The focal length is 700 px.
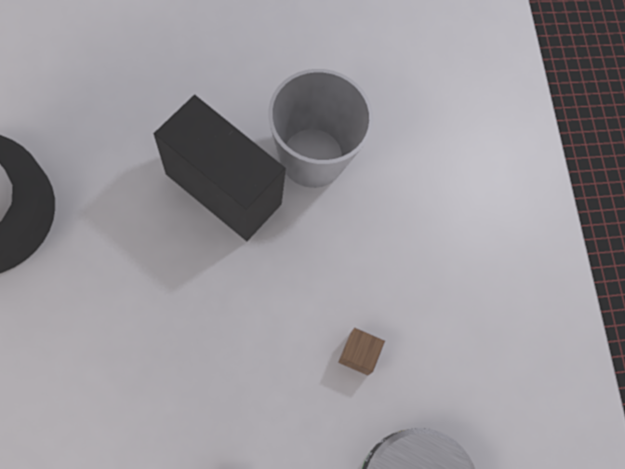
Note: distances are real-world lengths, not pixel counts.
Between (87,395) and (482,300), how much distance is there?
1.049 ft

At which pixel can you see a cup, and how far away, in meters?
(319, 125), 0.600 meters

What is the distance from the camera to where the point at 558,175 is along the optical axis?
0.618m

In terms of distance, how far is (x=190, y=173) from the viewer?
528 mm

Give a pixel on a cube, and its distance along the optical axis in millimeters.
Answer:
[361,352], 529 millimeters

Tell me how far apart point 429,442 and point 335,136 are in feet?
0.865

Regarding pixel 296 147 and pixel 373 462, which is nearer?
pixel 373 462

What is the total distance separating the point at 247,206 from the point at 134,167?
0.138 m

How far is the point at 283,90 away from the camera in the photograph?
53.7cm

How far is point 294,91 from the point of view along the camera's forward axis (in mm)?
551

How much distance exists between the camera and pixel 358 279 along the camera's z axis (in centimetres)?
57.3

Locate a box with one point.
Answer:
[220,167]

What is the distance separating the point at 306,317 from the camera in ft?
1.838

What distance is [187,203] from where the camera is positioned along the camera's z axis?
0.581 meters

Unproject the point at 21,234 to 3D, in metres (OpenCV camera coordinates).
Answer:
(-0.215, 0.000, 0.527)

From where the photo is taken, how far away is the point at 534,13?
1.577 meters

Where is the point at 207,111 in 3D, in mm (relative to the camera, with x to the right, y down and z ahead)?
(-77, -91, 520)

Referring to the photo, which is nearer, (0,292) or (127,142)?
(0,292)

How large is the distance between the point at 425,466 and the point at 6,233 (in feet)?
1.151

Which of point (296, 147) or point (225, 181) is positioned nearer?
point (225, 181)
